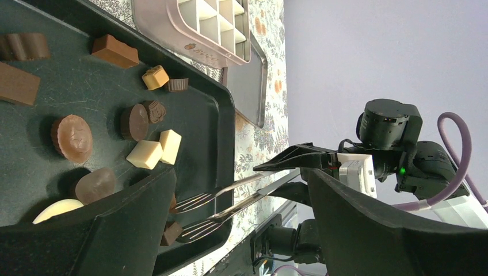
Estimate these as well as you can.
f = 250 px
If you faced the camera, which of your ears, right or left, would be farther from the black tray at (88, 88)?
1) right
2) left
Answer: 2
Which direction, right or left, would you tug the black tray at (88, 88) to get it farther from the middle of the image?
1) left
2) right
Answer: 1
